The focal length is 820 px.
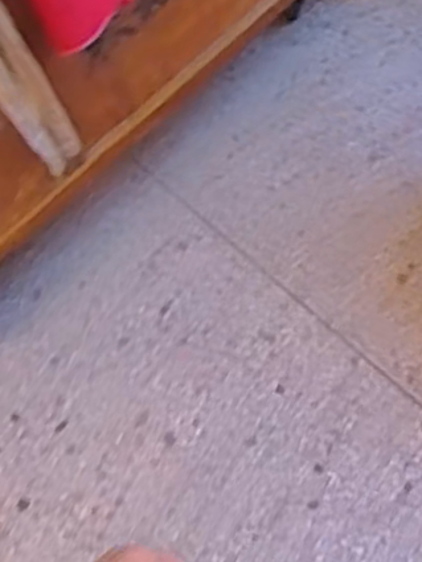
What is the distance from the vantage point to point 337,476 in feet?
4.309

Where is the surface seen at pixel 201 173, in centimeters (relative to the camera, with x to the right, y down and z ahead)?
(-1.7, -20.1, 153.8)

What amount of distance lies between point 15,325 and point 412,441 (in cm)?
68.9

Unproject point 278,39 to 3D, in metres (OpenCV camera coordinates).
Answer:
(0.136, -0.499, 1.646)

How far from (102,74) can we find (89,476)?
0.627m

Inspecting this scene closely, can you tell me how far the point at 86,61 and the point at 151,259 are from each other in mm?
413

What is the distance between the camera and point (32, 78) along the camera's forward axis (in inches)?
43.17

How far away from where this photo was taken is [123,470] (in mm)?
1380

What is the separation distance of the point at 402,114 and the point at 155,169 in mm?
489

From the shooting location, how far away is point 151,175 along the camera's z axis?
1.549 m

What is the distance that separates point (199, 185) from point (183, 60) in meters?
0.260

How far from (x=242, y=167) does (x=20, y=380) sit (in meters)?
0.528

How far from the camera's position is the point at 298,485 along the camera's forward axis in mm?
1320

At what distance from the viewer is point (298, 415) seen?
4.444ft

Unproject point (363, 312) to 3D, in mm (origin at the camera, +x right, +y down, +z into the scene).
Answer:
(257, 52, 1396)

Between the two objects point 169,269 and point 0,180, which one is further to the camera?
point 169,269

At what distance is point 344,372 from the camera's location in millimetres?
1369

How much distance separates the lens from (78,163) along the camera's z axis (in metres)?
1.300

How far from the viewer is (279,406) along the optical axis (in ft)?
4.476

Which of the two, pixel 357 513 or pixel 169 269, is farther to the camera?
pixel 169 269

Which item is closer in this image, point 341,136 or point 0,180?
point 0,180
